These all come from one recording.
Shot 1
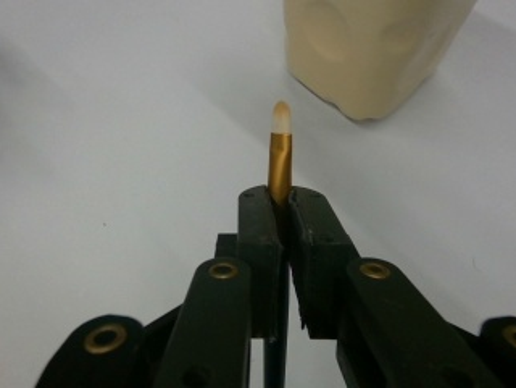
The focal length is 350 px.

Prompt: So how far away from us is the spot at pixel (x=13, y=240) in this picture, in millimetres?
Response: Approx. 218mm.

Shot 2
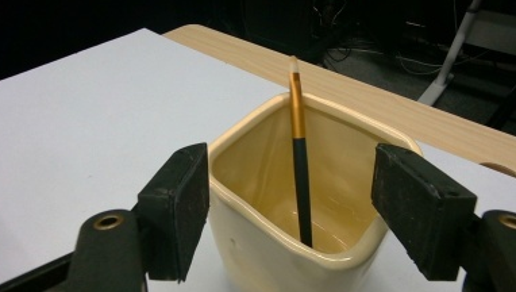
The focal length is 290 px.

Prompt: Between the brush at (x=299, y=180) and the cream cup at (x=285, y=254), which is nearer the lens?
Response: The cream cup.

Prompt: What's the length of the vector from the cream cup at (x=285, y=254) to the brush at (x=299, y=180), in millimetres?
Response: Approx. 57mm.

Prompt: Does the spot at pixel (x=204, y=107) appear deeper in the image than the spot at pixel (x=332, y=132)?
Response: Yes.

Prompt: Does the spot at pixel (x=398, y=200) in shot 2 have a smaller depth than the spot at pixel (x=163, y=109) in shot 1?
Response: Yes.

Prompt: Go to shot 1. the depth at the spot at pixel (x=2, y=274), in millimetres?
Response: Approx. 210mm.

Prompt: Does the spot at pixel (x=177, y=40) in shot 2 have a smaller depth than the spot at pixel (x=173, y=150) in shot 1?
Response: No.

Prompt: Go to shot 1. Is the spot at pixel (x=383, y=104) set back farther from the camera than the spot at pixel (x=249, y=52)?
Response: No.

